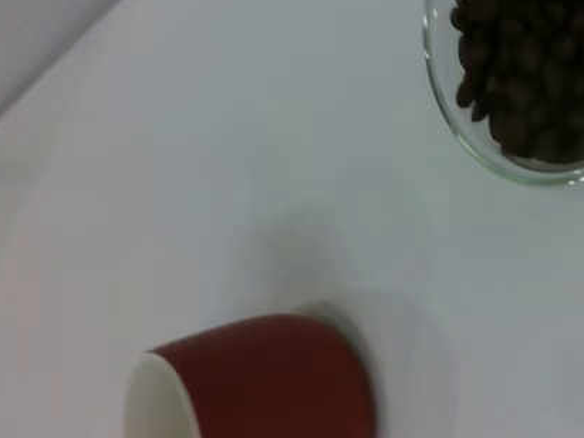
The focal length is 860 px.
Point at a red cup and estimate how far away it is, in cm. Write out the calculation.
Location: (250, 413)
Edges: (125, 412), (374, 412)
Size in pixels = 374 - 125 = 249 px
Actual size ≈ 10.7 cm
Distance = focal length · actual size / size in pixels = 860 · 10.7 / 249 = 37.0 cm
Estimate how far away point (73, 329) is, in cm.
64.3
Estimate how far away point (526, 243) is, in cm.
31.8
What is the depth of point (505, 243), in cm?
32.6
